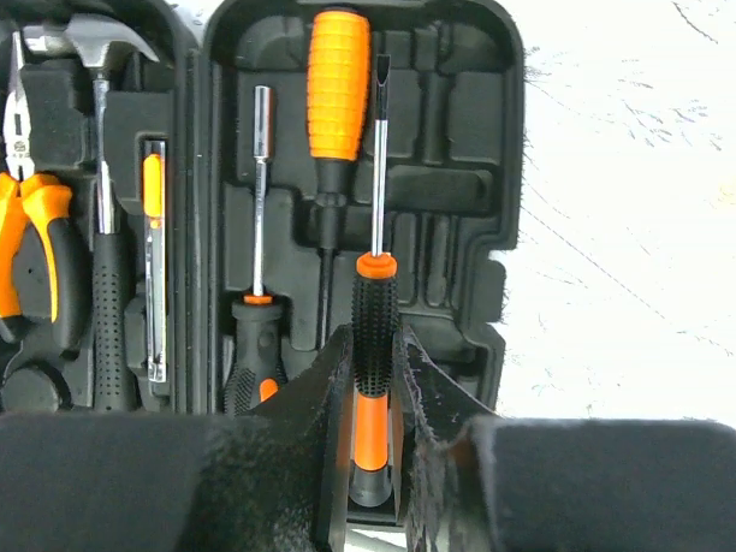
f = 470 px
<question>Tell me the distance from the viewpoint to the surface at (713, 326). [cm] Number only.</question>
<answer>23</answer>
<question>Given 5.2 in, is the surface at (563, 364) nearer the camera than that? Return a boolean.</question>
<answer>false</answer>
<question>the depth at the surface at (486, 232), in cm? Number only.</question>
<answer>21</answer>
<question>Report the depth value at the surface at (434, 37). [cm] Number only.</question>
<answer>22</answer>
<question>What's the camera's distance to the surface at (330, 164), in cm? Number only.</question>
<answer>22</answer>
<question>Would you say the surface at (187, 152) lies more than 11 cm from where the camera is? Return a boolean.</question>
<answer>true</answer>
